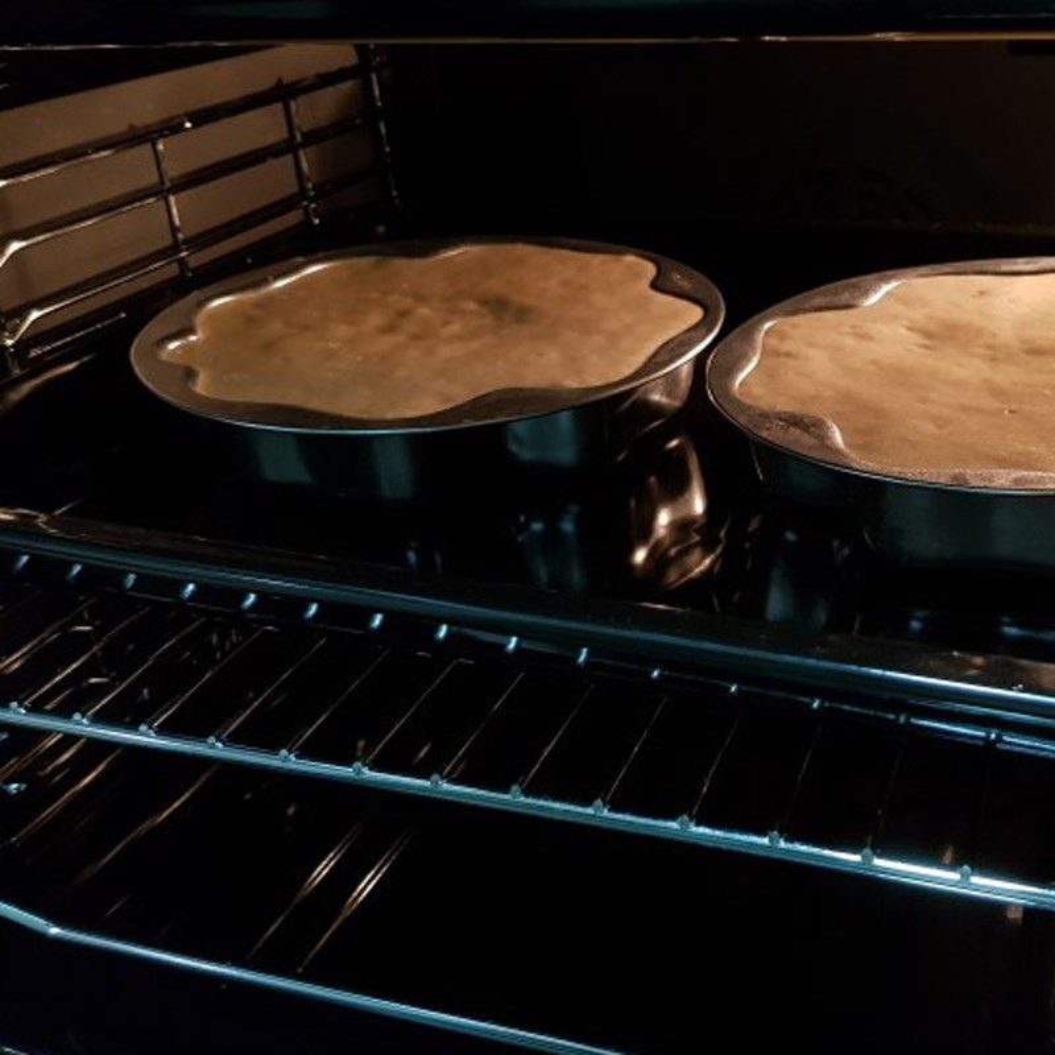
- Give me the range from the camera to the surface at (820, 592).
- 777 millimetres
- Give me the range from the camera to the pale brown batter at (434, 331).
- 924 millimetres
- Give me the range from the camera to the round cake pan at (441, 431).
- 808 millimetres
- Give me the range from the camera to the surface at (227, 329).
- 942 millimetres
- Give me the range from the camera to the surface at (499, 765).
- 808 millimetres
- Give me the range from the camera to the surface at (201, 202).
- 1073 millimetres
